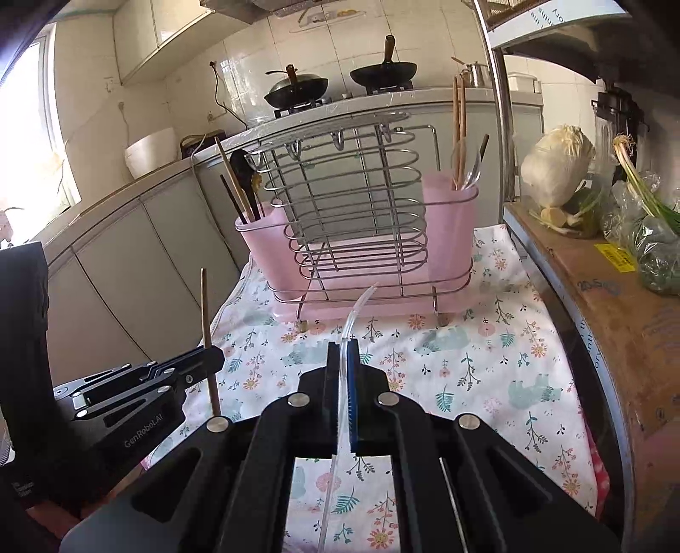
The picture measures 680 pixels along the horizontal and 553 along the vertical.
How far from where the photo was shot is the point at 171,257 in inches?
36.30

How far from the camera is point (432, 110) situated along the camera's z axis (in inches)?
30.10

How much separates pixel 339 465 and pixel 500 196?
0.600 m

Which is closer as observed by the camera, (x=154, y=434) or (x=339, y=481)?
(x=154, y=434)

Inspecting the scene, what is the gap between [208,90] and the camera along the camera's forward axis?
1.245m

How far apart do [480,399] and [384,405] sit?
0.663 ft

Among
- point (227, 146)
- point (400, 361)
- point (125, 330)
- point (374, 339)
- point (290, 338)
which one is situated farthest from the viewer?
point (227, 146)

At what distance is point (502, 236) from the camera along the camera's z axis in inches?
14.83

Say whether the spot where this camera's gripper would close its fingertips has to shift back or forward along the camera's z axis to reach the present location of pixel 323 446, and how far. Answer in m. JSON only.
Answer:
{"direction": "back", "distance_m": 0.061}

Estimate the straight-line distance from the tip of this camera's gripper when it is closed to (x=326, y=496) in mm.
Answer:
161

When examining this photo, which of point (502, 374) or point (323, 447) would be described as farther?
point (502, 374)

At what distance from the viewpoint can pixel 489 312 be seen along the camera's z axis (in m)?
0.292

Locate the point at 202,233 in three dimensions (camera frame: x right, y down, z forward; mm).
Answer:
(-662, -227, 1121)

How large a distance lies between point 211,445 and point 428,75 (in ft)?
5.328

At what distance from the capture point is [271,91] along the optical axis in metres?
0.967

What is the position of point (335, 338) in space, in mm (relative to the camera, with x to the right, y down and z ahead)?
(-6, 74, 329)

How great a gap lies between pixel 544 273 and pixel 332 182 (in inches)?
33.81

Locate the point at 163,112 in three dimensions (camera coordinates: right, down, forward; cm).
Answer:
(-129.6, -122.6, 128.9)

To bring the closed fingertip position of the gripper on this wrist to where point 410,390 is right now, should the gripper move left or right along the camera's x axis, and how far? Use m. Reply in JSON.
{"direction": "right", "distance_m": 0.071}

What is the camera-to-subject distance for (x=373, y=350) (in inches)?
11.87

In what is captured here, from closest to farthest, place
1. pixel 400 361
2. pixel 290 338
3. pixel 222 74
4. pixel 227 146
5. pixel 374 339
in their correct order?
1. pixel 400 361
2. pixel 374 339
3. pixel 290 338
4. pixel 227 146
5. pixel 222 74

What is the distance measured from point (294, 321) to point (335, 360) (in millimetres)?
279

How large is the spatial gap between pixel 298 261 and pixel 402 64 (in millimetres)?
1043

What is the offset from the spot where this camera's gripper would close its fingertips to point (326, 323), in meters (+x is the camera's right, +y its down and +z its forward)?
(-0.021, 0.022, 0.228)

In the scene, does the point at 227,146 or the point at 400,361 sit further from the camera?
the point at 227,146

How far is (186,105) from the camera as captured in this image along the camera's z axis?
1.308 meters

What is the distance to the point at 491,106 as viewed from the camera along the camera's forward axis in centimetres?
69.5
